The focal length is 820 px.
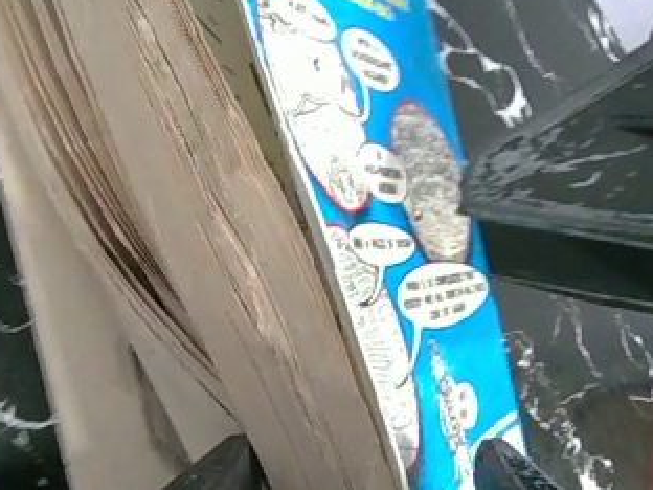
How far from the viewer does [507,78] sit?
1.059ft

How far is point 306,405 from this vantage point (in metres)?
0.137

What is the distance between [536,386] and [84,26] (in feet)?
0.683

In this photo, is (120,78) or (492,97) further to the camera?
(492,97)

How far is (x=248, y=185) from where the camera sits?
0.140m

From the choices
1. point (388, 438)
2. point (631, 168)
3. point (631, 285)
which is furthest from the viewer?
point (631, 285)

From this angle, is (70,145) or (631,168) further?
(631,168)

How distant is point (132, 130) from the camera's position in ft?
0.464

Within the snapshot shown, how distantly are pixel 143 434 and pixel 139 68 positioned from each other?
72 millimetres

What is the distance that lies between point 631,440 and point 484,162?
22.1 centimetres

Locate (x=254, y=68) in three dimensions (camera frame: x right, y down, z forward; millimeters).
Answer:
(-12, -31, 149)

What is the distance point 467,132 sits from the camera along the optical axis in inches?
11.40

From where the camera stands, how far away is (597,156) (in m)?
0.176

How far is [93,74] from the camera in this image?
0.467 feet

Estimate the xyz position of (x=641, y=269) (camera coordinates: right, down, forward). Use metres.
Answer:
(0.089, 0.007, 0.227)

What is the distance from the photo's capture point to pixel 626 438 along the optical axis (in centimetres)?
34.1

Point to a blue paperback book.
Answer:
[338,260]

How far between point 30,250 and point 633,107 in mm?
126
